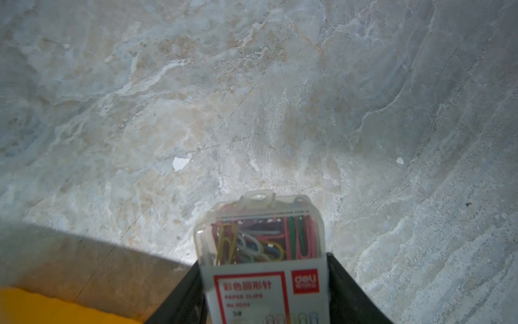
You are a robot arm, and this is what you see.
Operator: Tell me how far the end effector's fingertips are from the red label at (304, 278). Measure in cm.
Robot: 3 cm
